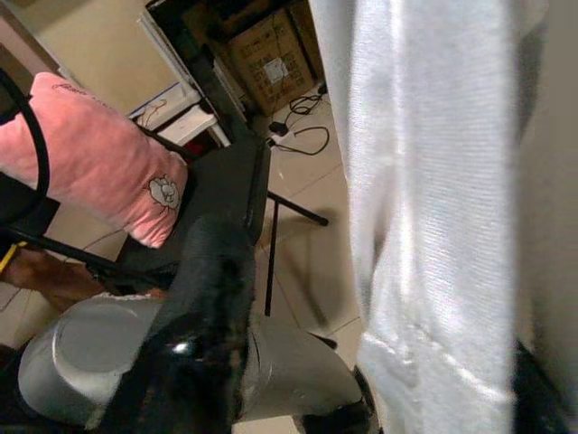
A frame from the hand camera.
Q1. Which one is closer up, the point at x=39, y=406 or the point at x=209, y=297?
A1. the point at x=209, y=297

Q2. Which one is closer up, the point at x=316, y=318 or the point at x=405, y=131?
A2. the point at x=405, y=131

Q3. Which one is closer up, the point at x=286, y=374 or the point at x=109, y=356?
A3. the point at x=109, y=356

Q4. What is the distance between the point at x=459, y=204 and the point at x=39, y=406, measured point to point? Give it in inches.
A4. 11.8 inches

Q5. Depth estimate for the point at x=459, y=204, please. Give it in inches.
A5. 2.4 inches

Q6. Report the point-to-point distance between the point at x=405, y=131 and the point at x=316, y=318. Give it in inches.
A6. 34.9 inches

